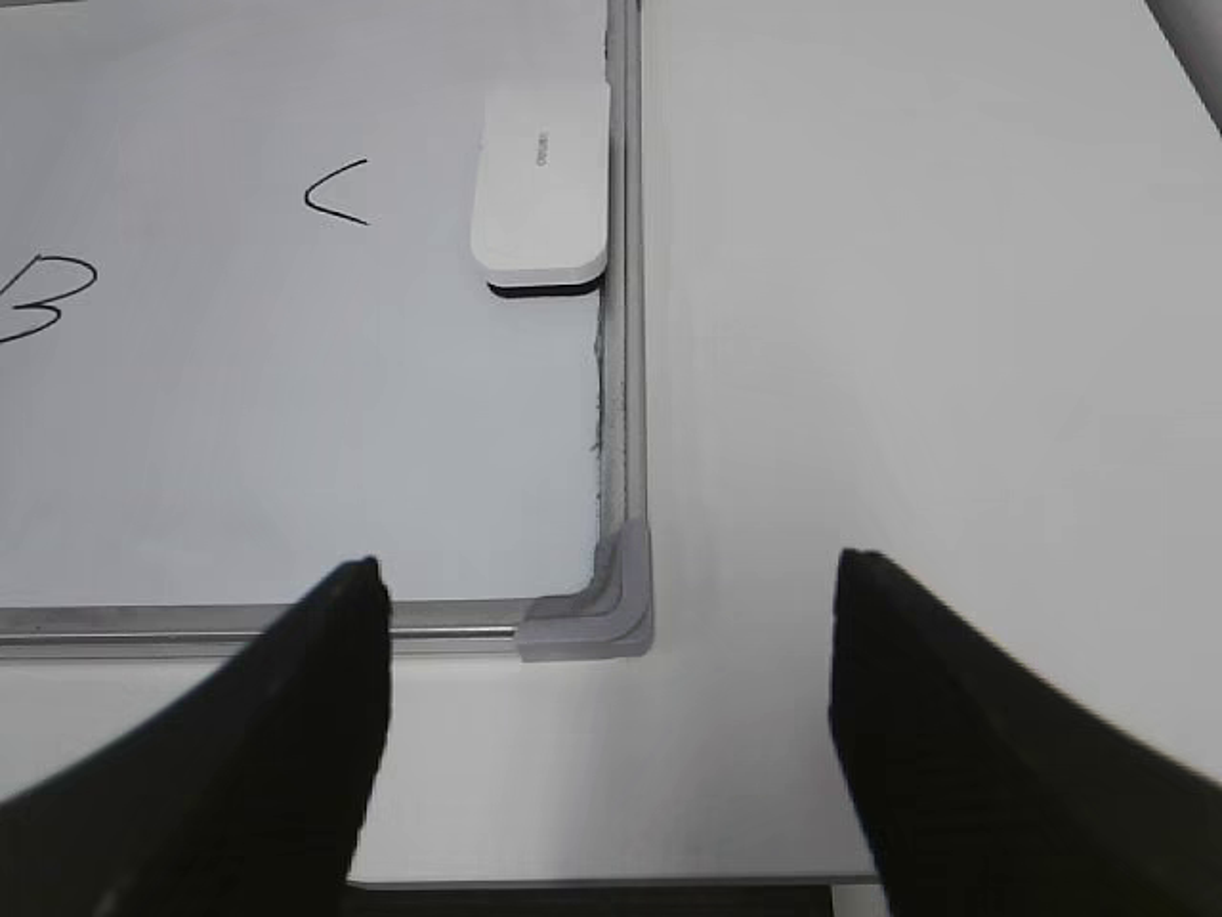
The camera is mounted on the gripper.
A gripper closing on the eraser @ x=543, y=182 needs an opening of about 6 centimeters.
